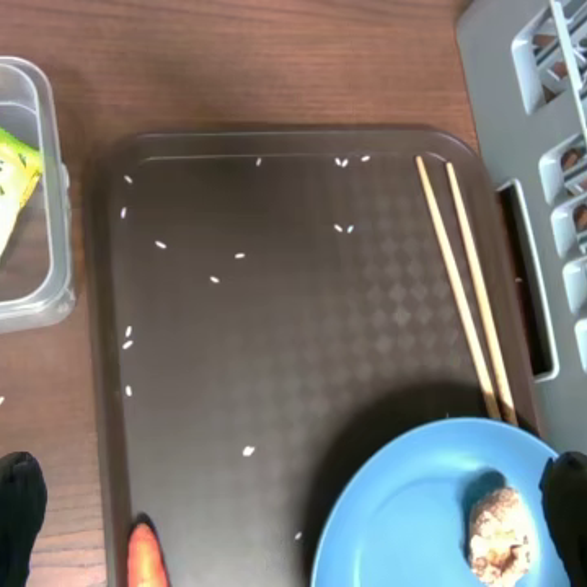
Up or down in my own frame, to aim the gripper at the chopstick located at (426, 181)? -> down
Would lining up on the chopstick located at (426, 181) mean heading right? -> yes
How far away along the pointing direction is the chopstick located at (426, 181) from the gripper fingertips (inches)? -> about 13.3in
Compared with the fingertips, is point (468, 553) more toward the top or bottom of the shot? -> bottom
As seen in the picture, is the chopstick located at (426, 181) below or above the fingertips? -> above
